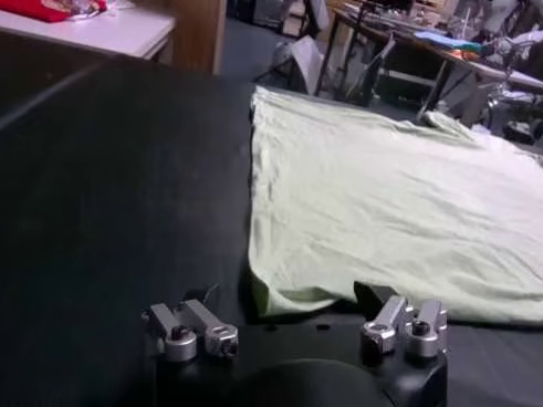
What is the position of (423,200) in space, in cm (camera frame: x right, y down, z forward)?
(17.6, -0.3, 41.9)

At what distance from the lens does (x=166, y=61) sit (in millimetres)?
1164

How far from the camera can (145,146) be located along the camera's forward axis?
0.39 m

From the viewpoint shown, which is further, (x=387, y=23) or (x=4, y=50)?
(x=387, y=23)

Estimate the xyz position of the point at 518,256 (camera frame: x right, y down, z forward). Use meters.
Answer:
(0.247, 0.052, 0.358)

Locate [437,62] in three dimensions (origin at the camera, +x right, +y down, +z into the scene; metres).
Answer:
(1.727, -1.466, 3.746)

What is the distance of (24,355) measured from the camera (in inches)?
7.25

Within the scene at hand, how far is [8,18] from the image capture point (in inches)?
25.62

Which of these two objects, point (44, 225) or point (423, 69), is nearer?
point (44, 225)

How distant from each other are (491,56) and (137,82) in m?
2.62

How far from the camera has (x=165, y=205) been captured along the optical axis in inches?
12.31

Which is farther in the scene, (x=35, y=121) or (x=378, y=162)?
(x=378, y=162)

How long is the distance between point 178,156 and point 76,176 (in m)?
0.10

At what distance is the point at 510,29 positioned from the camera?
8.281 feet

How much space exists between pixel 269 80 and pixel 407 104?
1549 millimetres

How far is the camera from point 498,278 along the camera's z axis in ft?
1.04

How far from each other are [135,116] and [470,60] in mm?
1695

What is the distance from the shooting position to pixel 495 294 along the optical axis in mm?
296

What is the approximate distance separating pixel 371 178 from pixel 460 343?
0.734 ft

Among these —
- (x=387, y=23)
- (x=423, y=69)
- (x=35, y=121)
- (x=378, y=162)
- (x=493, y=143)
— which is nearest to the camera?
(x=35, y=121)

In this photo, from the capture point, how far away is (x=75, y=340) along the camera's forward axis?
0.646 ft

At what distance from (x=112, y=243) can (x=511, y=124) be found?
3591 mm

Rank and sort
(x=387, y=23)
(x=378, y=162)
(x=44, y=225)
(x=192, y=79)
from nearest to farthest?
(x=44, y=225) < (x=378, y=162) < (x=192, y=79) < (x=387, y=23)
